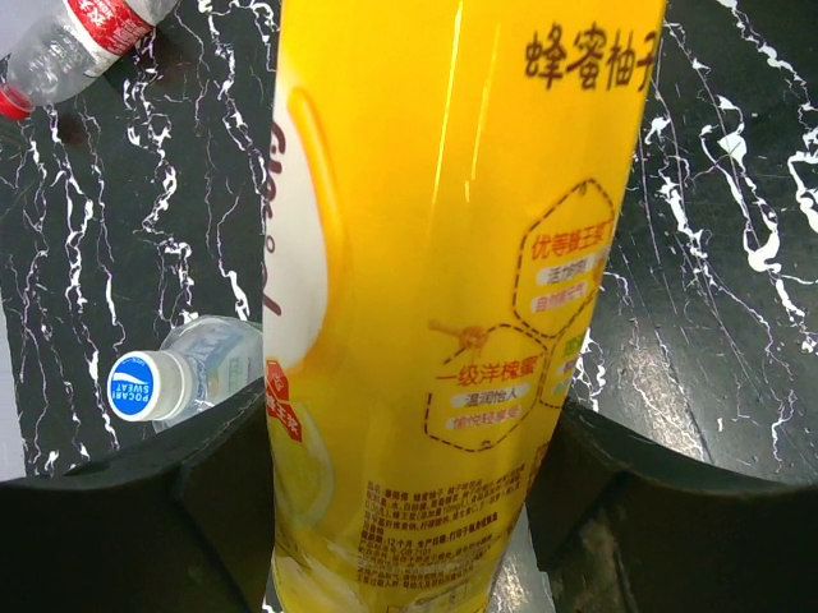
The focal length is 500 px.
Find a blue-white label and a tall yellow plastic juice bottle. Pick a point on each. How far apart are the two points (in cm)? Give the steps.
Blue-white label: at (132, 379), depth ≈ 20.8 cm
Tall yellow plastic juice bottle: at (455, 134), depth ≈ 6.0 cm
Gap across the image ≈ 13.2 cm
Depth gap = 20.8 - 6.0 = 14.8 cm
Total distance = √(gap across the image² + depth gap²) = √(13.2² + 14.8²) = 19.8 cm
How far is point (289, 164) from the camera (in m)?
0.07
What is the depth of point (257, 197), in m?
0.44
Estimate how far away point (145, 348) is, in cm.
46.3
